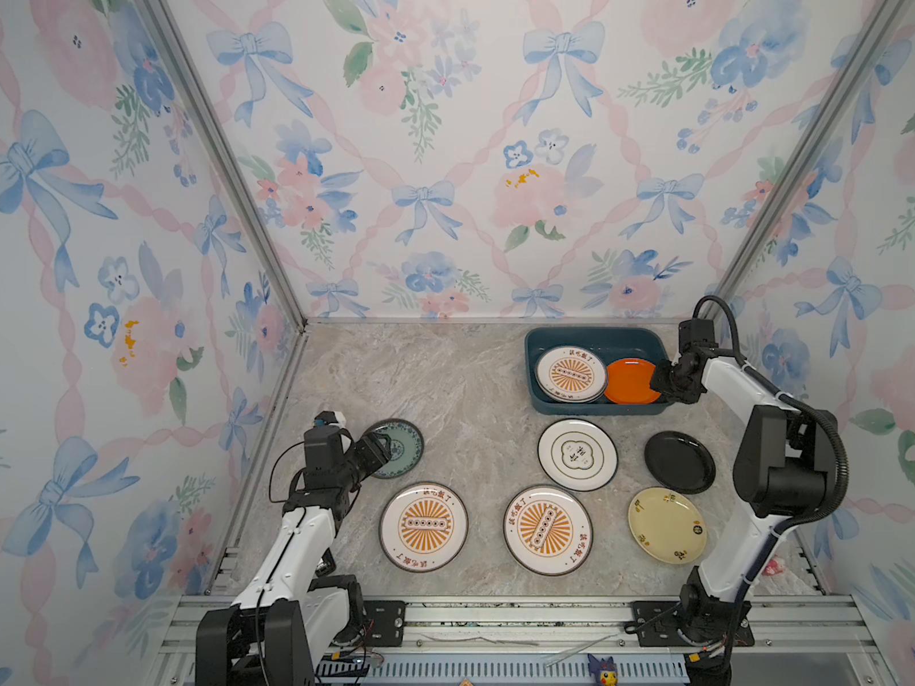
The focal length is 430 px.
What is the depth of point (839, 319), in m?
0.816
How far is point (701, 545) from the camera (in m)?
0.829
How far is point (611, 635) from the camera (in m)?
0.749
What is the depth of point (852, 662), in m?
0.726
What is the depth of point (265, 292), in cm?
109.9
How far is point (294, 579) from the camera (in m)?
0.472
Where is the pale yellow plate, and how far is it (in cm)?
(667, 525), 86.2 cm
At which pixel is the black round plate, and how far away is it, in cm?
(677, 462), 94.3 cm
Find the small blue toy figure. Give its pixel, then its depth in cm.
(605, 672), 68.6 cm
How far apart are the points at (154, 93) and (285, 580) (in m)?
0.813
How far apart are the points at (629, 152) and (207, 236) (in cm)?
88.8
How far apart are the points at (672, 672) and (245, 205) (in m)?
1.238
